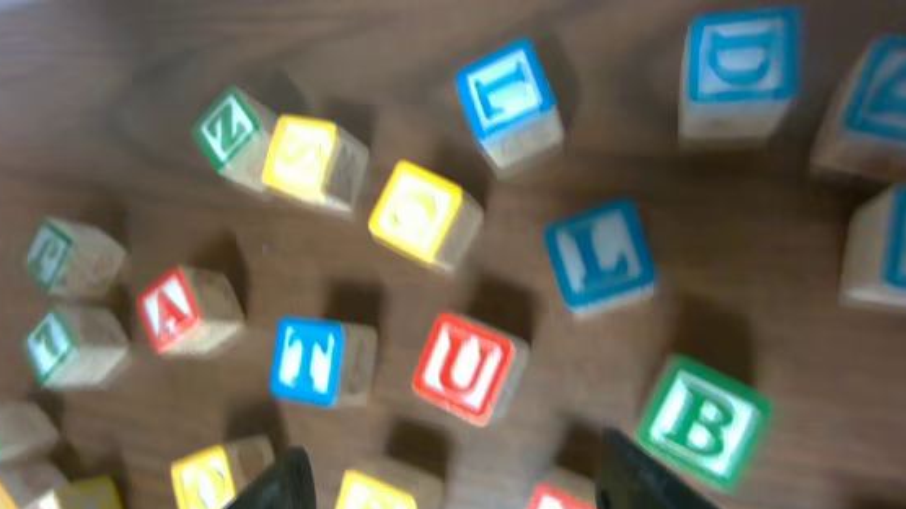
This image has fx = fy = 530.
### Listing them left to right as the camera sees them, which should I name first, the red-edged cube at 189,309 or the yellow cube at 424,221?
the red-edged cube

### In top-left-origin pixel coordinates, is the y of the red-edged cube at 189,309 minus the y of the yellow cube at 424,221 negative or positive?
positive

### Moving rightward in the image from the red-edged cube at 189,309, is the gripper heading toward or away from the yellow cube at 424,221?
toward

